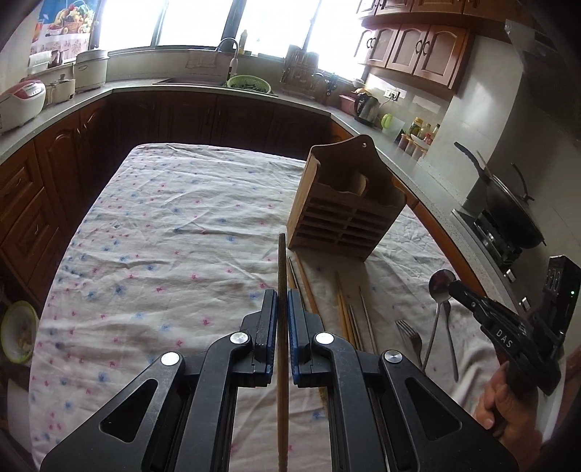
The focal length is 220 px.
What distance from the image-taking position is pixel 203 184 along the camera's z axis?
401 millimetres

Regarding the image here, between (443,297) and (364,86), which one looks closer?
(443,297)

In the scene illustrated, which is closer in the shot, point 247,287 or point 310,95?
point 247,287

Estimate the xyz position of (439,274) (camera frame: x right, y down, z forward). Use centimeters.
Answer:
(17.4, 4.0, 19.7)

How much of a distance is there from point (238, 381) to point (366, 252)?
335 millimetres

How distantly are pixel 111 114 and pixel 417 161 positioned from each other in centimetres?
182.2

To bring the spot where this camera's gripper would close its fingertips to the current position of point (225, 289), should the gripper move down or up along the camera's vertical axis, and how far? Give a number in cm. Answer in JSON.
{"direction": "down", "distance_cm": 2.7}

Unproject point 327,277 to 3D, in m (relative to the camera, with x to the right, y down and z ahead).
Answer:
(0.069, 0.057, 0.318)

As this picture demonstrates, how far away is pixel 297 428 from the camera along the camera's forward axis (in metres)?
0.161

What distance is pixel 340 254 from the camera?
0.358 m

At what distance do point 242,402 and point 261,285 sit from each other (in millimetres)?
145

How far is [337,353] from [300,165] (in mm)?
546

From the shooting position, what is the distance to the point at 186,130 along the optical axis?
119.2 centimetres

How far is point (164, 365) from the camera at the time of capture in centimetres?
5.4

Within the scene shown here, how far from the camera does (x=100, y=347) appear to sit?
6.16 inches

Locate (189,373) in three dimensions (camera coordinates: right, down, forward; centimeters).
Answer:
(-2.8, 4.2, 5.6)

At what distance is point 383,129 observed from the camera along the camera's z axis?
1.209 m

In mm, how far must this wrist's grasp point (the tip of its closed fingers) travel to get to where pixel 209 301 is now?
142

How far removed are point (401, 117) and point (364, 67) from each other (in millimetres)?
798

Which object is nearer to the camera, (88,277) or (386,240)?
(88,277)

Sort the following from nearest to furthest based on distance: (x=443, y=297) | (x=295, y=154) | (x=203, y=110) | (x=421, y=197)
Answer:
(x=443, y=297) < (x=421, y=197) < (x=203, y=110) < (x=295, y=154)

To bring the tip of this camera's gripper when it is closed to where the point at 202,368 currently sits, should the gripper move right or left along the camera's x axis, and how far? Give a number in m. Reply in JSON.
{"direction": "left", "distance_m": 0.023}

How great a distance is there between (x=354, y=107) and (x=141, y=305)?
1.638 meters

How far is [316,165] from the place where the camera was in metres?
0.257

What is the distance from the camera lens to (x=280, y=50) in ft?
4.582

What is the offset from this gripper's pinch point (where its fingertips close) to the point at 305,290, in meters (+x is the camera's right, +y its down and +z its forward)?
(0.035, 0.034, 0.161)

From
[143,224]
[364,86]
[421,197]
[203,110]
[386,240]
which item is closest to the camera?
[143,224]
